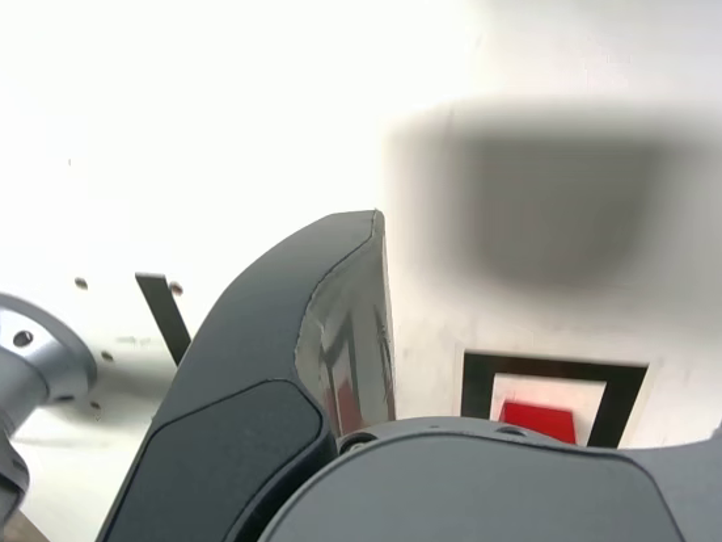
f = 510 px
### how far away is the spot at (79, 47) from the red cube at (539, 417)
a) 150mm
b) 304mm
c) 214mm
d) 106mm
b

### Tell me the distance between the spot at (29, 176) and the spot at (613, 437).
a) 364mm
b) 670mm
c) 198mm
a

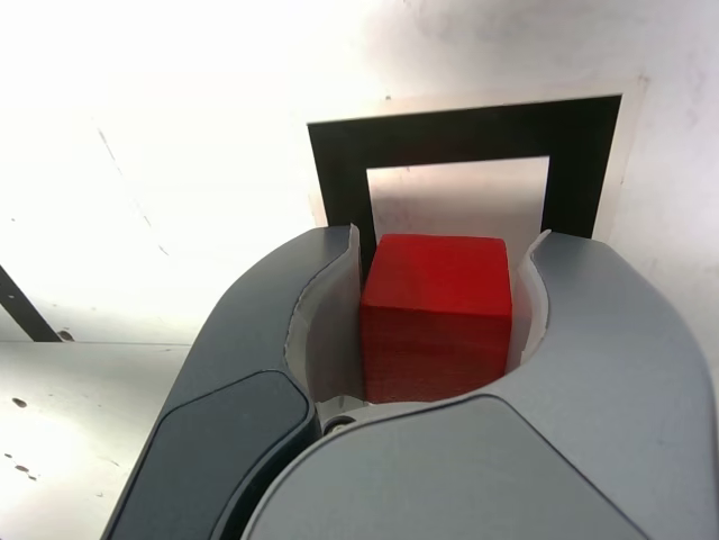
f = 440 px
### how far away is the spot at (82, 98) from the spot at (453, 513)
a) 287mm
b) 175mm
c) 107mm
b

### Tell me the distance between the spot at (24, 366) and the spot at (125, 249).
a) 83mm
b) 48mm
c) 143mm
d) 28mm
c

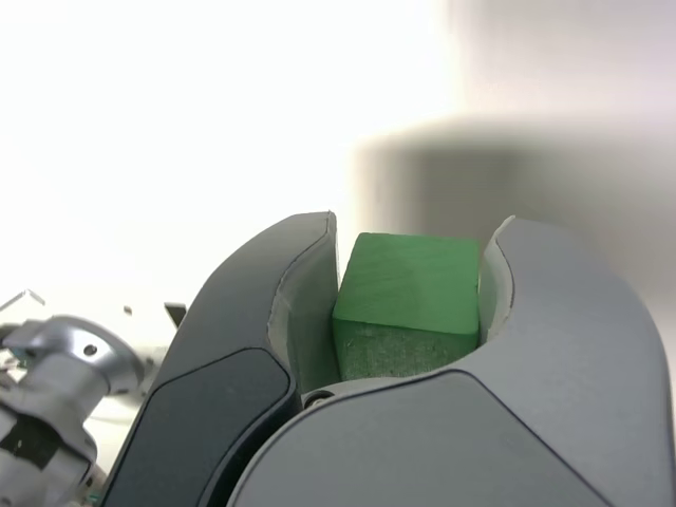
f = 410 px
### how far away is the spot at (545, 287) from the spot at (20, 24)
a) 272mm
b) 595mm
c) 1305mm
a

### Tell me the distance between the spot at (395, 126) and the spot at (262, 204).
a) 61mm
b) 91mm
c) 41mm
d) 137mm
b

